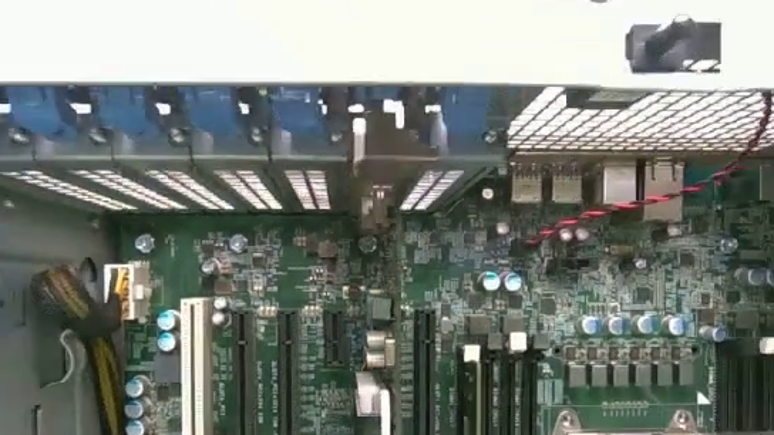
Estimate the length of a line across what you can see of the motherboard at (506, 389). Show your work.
Physical span ~ 27.5 cm
Edge pixels: (127, 401), (723, 383)
Span in the image = sqrt((723 - 127)**2 + (401 - 383)**2) = 596 px
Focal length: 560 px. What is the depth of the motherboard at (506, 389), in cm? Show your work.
Distance = focal length * physical span / span in the image = 560 * 27.5 / 596 = 25.8 cm
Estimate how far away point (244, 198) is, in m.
0.212
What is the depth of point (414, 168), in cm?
16.0
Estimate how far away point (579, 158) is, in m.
0.226
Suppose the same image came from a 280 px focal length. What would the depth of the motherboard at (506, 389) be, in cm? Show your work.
Distance = focal length * physical span / span in the image = 280 * 27.5 / 596 = 12.9 cm
